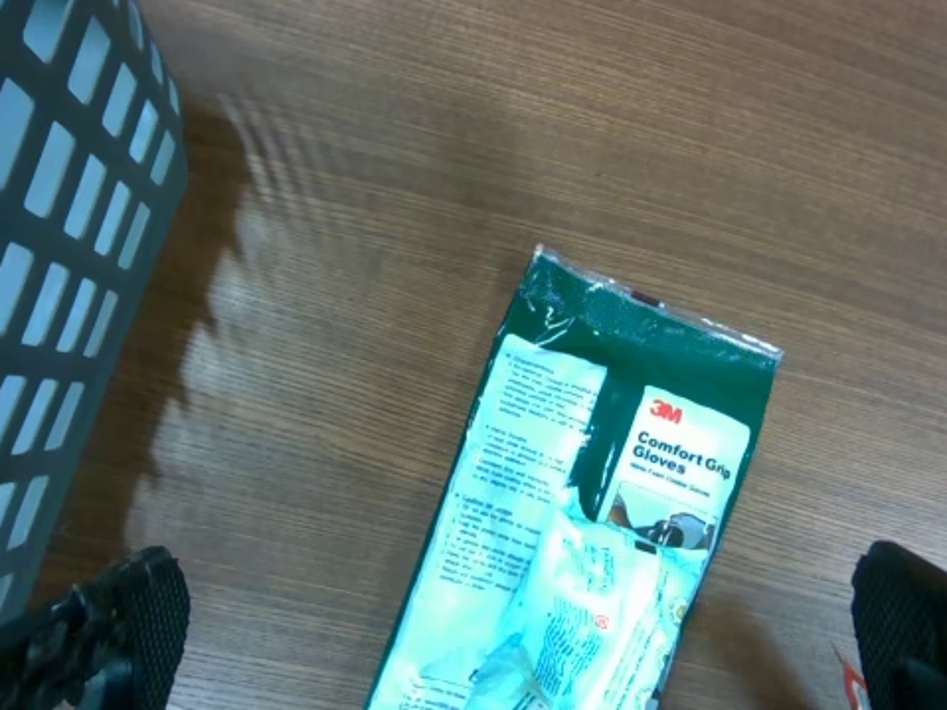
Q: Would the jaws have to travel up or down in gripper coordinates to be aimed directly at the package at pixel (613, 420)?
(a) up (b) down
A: b
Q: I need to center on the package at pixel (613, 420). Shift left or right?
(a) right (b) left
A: a
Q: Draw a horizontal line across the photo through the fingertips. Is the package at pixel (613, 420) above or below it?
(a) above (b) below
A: a
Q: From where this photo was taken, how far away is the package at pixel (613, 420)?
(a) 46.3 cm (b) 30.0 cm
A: b
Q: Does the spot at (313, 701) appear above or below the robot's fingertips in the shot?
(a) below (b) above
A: a
